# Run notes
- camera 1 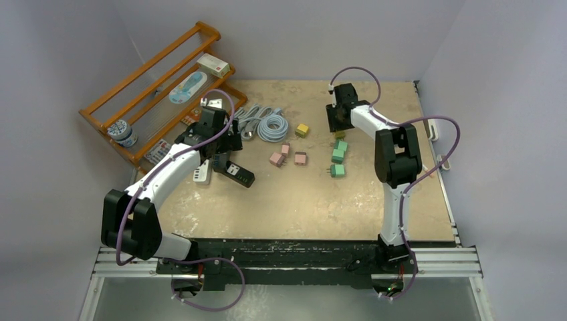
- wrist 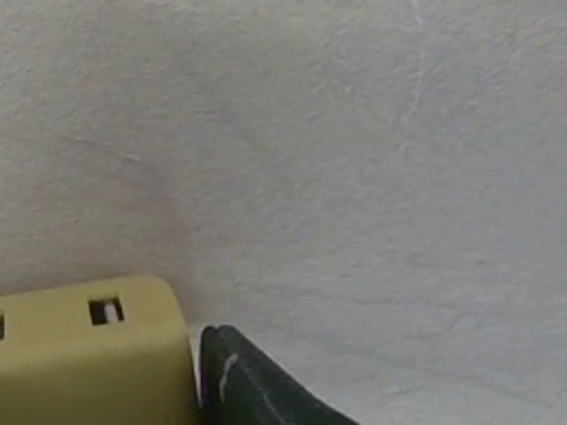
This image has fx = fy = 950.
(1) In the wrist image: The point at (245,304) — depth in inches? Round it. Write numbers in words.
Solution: six inches
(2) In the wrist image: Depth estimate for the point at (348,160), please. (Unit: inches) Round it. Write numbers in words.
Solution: six inches
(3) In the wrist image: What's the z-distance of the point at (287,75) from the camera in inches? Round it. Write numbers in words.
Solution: six inches
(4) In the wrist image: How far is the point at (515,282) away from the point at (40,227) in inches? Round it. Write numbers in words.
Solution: three inches
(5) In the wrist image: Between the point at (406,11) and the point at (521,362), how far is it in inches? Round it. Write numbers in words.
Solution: three inches
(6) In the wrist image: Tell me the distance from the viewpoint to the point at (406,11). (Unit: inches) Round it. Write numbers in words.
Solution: six inches
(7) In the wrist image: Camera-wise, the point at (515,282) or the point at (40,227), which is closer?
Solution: the point at (40,227)
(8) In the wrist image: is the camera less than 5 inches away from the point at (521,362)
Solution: no
